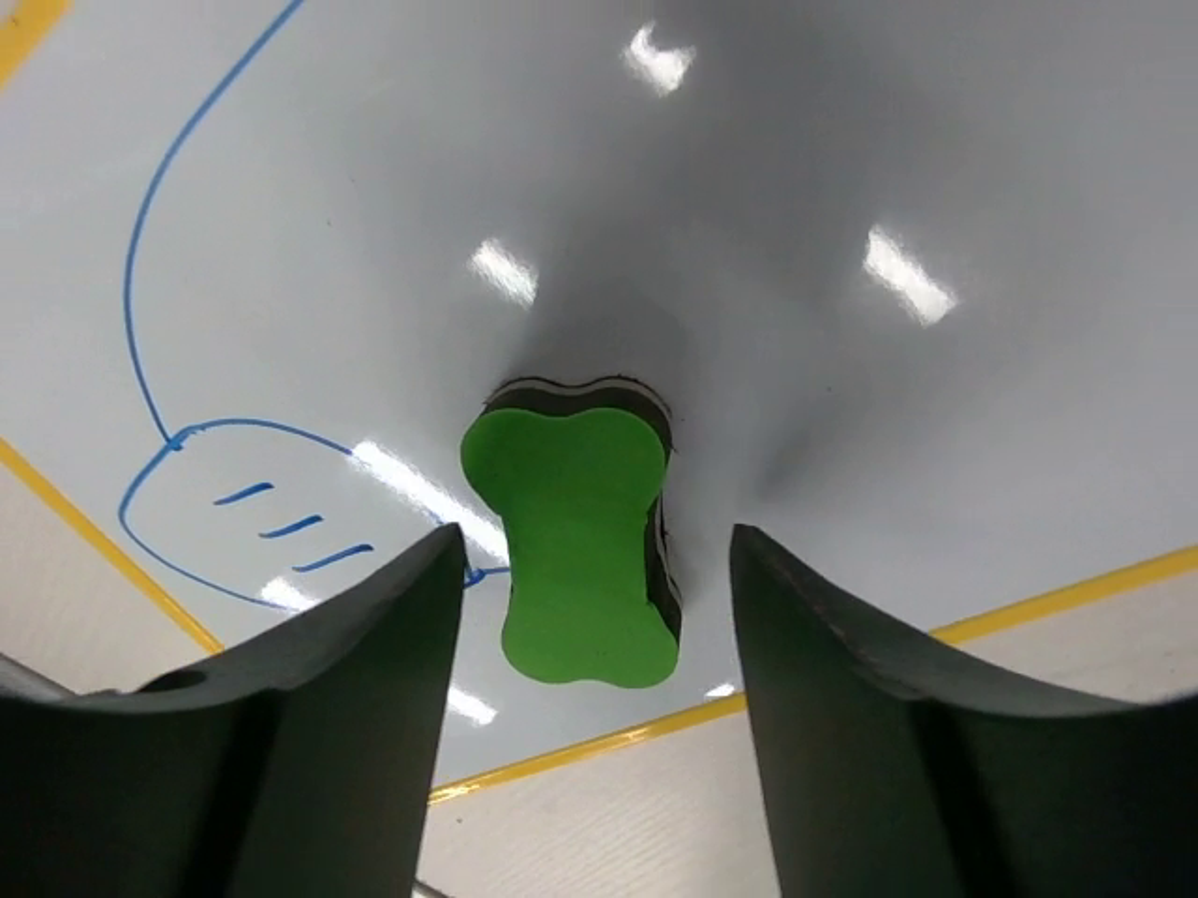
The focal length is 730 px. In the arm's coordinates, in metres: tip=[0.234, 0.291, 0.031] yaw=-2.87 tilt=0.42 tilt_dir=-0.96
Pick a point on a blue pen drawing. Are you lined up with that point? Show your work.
Blue pen drawing: at (176, 440)
Where the gripper would land: (595, 541)
Gap right in the picture ≈ -0.103 m
Gap up in the picture ≈ 0.009 m
Picture right, in the arm's axes = (cos(yaw), sin(yaw)) = (cos(-2.87), sin(-2.87)) = (-0.963, -0.268)
Picture up, in the arm's axes = (-sin(yaw), cos(yaw)) = (0.268, -0.963)
Move = gap right * picture right + gap up * picture up = -0.103 * (-0.963, -0.268) + 0.009 * (0.268, -0.963) = (0.102, 0.019) m
New position = tip + move = (0.234, 0.291) + (0.102, 0.019) = (0.336, 0.310) m
Distance to move = sqrt(0.102^2 + 0.019^2) = 0.104 m
Lined up (within 0.02 m)? 0.104 >= 0.02, so no
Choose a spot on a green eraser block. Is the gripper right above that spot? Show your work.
Green eraser block: at (568, 463)
Where the gripper would land: (595, 541)
Gap right in the picture ≈ -0.005 m
Gap up in the picture ≈ 0.018 m
Picture right, in the arm's axes = (cos(yaw), sin(yaw)) = (cos(-2.87), sin(-2.87)) = (-0.963, -0.268)
Picture up, in the arm's axes = (-sin(yaw), cos(yaw)) = (0.268, -0.963)
Move = gap right * picture right + gap up * picture up = -0.005 * (-0.963, -0.268) + 0.018 * (0.268, -0.963) = (0.010, -0.016) m
New position = tip + move = (0.234, 0.291) + (0.010, -0.016) = (0.244, 0.275) m
Distance to move = sqrt(0.010^2 + (-0.016)^2) = 0.019 m
Lined up (within 0.02 m)? 0.019 < 0.02, so yes
